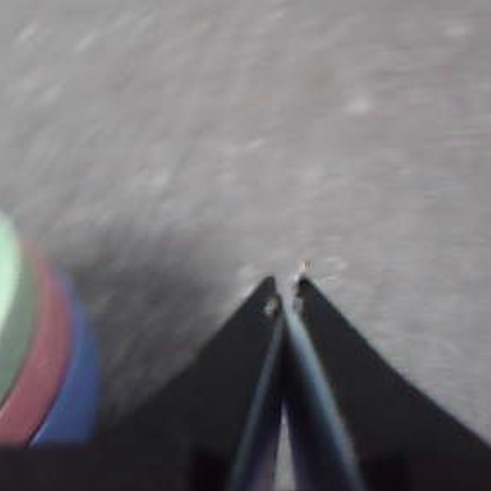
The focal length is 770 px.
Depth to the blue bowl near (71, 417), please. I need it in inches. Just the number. 14.1
